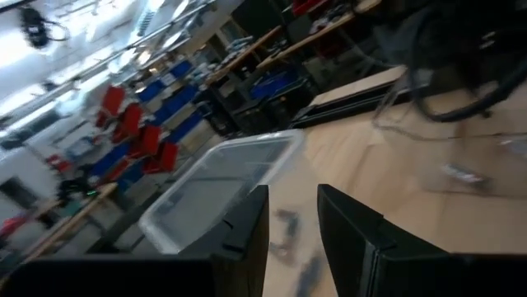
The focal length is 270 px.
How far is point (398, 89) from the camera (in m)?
0.52
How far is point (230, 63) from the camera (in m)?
3.36
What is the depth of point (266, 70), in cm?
340.8
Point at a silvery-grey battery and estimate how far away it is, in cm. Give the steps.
Pixel: (465, 176)
Endpoints: (442, 167), (486, 183)
Size in the image = sqrt((486 - 442)^2 + (183 - 167)^2) = 47 px
Physical size ≈ 4.9 cm
Depth = focal length * physical size / size in the image = 270 * 4.9 / 47 = 28.1 cm
